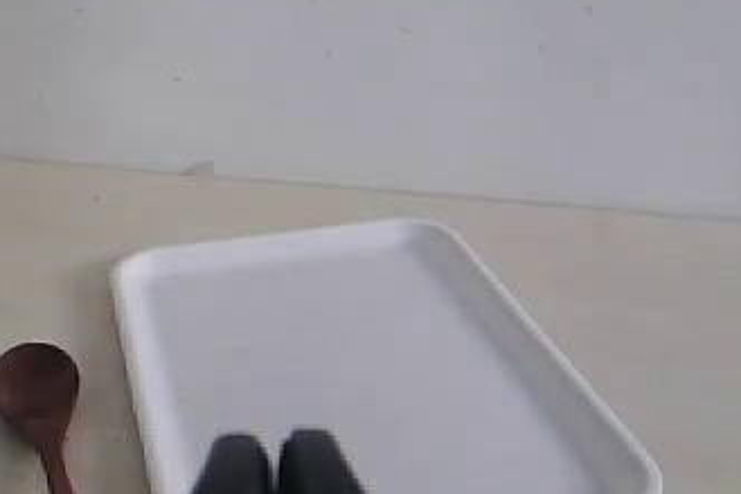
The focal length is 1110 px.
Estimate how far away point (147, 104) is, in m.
0.727
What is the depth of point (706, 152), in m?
0.660
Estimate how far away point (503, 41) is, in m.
0.655
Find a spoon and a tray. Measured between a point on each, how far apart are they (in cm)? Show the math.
Spoon: pixel (32, 386), depth ≈ 49.9 cm
Tray: pixel (372, 330), depth ≈ 56.4 cm
Offset across the image ≈ 15.9 cm
Depth offset = 56.4 - 49.9 = 6.5 cm
Total distance = sqrt(offset across the image^2 + depth offset^2) = sqrt(15.9^2 + 6.5^2) = 17.2 cm
